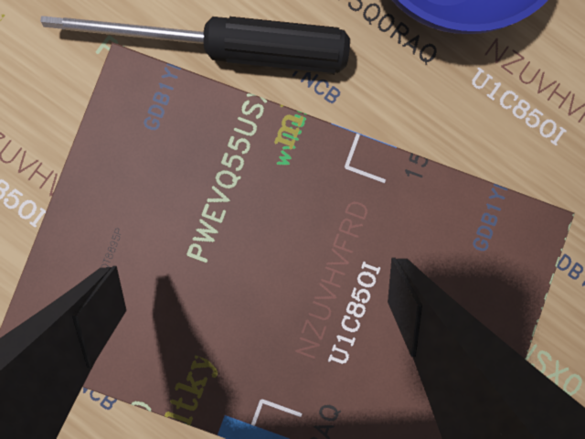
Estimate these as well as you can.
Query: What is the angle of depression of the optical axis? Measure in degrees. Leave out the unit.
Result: 88
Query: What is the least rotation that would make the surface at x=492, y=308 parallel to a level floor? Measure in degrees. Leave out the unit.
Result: 0
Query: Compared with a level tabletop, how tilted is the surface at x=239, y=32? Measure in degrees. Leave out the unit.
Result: 7
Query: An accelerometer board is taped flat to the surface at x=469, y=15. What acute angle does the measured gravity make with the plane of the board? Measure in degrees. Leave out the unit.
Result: 51
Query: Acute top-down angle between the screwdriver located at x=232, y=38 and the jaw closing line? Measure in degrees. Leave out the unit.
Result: 7
